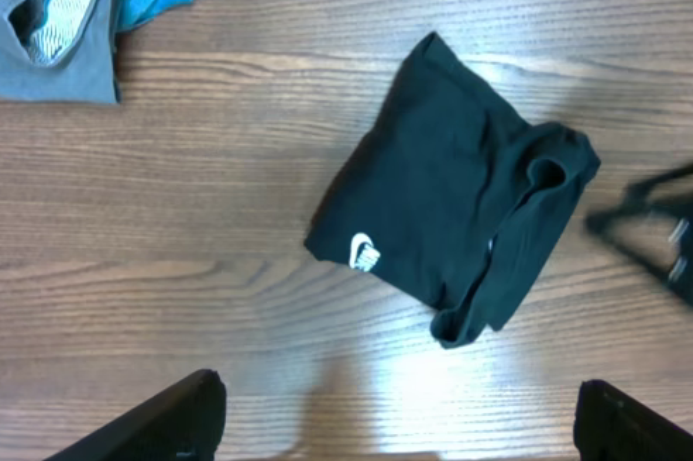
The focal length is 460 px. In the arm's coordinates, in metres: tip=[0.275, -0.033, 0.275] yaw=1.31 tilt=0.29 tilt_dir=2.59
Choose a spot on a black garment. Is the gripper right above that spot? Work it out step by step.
Black garment: pixel (460, 182)
Spot straight below the gripper: (373, 218)
Error right in the picture ≈ 0.069 m
Error up in the picture ≈ 0.027 m
Picture right, in the arm's axes = (cos(yaw), sin(yaw)) = (cos(1.31), sin(1.31)) = (0.258, 0.966)
Picture up, in the arm's axes = (-sin(yaw), cos(yaw)) = (-0.966, 0.258)
Move = error right · picture right + error up · picture up = 0.069 · (0.258, 0.966) + 0.027 · (-0.966, 0.258) = (-0.008, 0.074) m
Target = tip + move = (0.275, -0.033) + (-0.008, 0.074) = (0.267, 0.041) m
Distance to move = √((-0.008)² + 0.074²) = 0.074 m
Lined up (within 0.02 m)? 0.074 ≥ 0.02, so no
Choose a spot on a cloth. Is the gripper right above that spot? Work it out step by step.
Cloth: pixel (27, 62)
Spot straight below the gripper: (373, 218)
Error right in the picture ≈ -0.217 m
Error up in the picture ≈ 0.103 m
Picture right, in the arm's axes = (cos(yaw), sin(yaw)) = (cos(1.31), sin(1.31)) = (0.258, 0.966)
Picture up, in the arm's axes = (-sin(yaw), cos(yaw)) = (-0.966, 0.258)
Move = error right · picture right + error up · picture up = -0.217 · (0.258, 0.966) + 0.103 · (-0.966, 0.258) = (-0.155, -0.183) m
Target = tip + move = (0.275, -0.033) + (-0.155, -0.183) = (0.120, -0.216) m
Distance to move = √((-0.155)² + (-0.183)²) = 0.240 m
Lined up (within 0.02 m)? 0.240 ≥ 0.02, so no
